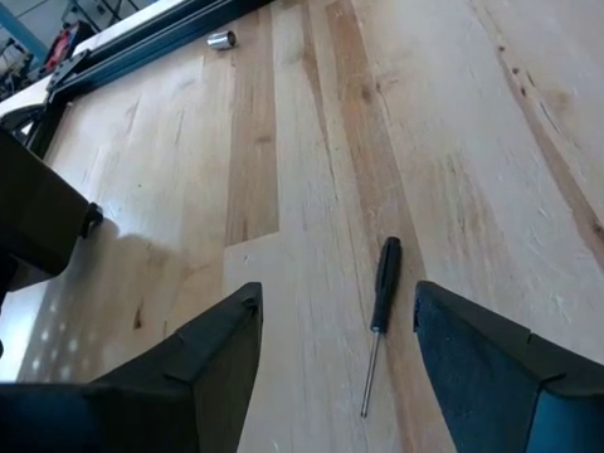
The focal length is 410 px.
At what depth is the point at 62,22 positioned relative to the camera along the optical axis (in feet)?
10.61

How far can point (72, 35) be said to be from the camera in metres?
2.17

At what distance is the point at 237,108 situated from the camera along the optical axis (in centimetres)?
38.3

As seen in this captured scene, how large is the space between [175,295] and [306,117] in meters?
0.17

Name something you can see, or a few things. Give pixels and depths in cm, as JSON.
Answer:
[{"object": "small screwdriver", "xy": [378, 313], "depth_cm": 21.5}]

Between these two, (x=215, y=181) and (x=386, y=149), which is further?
(x=215, y=181)

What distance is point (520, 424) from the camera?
0.06 meters

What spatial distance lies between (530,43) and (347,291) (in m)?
0.21

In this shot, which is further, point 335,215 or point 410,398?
point 335,215

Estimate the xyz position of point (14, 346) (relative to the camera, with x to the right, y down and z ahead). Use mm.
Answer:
(-237, 99, 335)

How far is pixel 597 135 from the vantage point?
22.2cm

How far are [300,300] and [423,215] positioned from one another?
89 mm

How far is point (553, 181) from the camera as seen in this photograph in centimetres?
21.8

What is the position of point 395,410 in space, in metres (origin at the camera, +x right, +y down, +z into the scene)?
(0.044, 0.087, 0.190)

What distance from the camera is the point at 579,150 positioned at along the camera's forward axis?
221mm

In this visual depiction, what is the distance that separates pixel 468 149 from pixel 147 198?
269mm

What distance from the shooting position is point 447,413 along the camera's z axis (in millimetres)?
88

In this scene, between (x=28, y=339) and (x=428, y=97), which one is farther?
(x=28, y=339)
